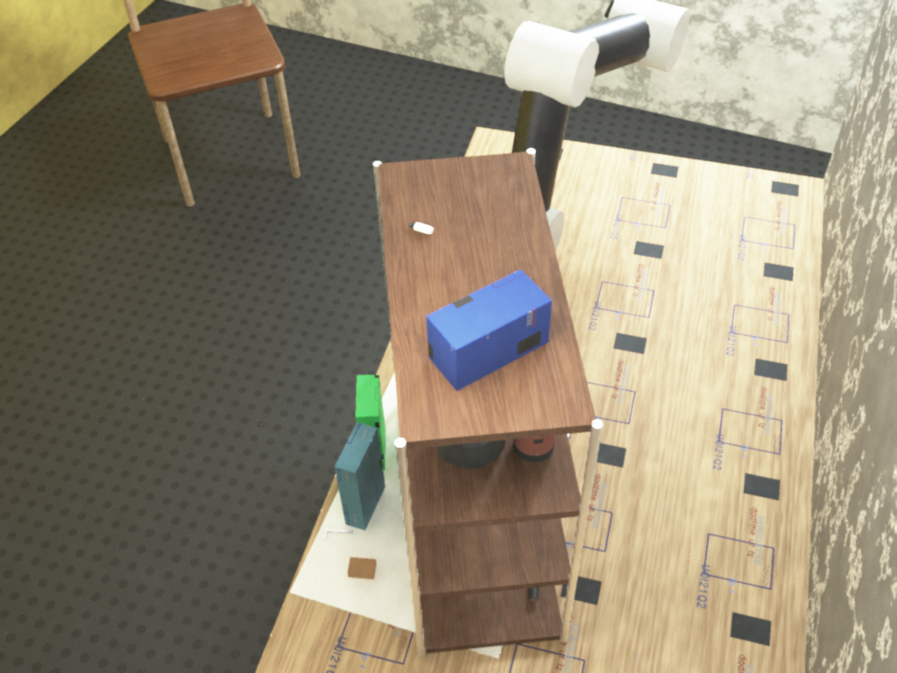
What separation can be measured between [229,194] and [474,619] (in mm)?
2294

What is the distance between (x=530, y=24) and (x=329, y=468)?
1465 millimetres

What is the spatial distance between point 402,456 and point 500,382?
0.140 meters

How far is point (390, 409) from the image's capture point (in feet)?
5.869

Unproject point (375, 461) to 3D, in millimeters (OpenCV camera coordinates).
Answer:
(-117, 199, 1585)

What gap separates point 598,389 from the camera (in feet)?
5.946

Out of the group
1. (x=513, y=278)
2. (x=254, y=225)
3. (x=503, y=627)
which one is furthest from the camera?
(x=254, y=225)

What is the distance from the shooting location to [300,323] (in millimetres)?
3049

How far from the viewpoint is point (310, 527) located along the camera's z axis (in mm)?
2585

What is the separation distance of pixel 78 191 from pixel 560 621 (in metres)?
2.632

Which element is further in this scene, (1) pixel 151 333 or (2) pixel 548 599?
(1) pixel 151 333

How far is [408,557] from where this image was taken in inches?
49.39

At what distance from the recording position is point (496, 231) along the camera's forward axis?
1281 millimetres

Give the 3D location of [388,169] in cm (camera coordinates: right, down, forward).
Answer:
(-8.3, -23.0, 136.6)

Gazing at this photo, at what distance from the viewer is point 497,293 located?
43.65 inches

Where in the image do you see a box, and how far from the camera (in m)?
(360, 476), 1.526 m

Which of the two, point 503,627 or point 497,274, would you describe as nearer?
point 497,274

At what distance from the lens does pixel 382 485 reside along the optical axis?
65.37 inches
